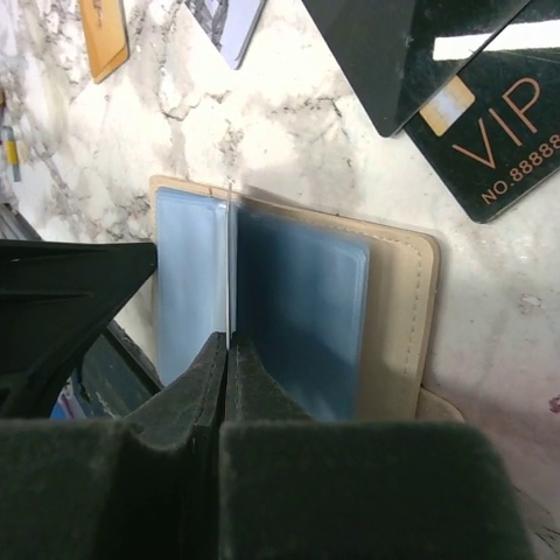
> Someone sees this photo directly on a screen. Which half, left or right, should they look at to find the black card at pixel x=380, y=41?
Right
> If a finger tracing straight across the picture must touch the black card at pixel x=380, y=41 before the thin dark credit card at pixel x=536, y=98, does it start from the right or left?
Left
